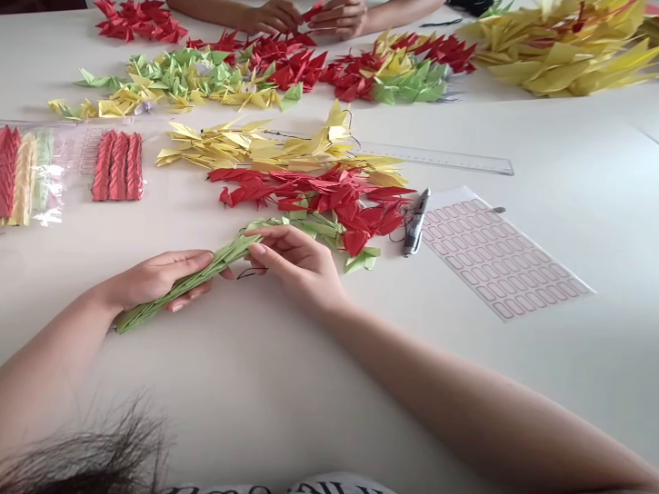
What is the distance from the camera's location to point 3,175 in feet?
0.692

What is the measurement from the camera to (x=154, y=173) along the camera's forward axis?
350 millimetres

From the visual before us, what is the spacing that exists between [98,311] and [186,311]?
95 millimetres

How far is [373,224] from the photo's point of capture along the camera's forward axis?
0.399 m

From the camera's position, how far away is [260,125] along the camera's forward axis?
0.424m

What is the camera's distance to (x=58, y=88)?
0.357m

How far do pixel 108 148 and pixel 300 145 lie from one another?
0.283 m

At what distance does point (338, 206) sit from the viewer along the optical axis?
0.401 m

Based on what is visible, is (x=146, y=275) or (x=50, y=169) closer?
(x=146, y=275)

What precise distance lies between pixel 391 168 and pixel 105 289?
1.442 feet

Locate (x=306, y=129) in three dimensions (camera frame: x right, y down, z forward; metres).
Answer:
(-0.027, -0.247, 0.484)

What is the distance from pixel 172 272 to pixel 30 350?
0.502ft

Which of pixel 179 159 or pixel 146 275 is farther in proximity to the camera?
pixel 179 159

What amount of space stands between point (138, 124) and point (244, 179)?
0.233 meters

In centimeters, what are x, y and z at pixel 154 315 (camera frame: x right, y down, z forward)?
(-16.8, 10.1, 27.1)

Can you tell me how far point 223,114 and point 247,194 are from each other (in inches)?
9.59

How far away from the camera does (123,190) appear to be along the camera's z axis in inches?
12.34

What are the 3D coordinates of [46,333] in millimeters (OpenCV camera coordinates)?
(-230, 110, 186)

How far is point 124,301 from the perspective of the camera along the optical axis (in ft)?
0.723

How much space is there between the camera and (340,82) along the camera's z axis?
1.834 feet
